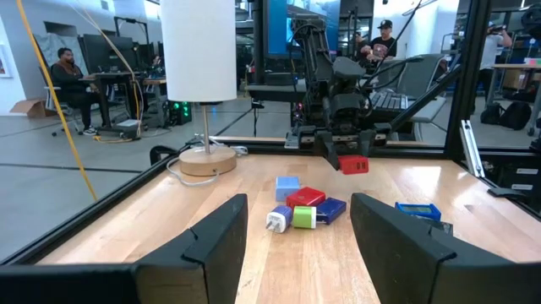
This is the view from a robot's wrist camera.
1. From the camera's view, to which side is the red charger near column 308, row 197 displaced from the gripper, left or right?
right
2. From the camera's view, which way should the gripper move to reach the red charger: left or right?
right
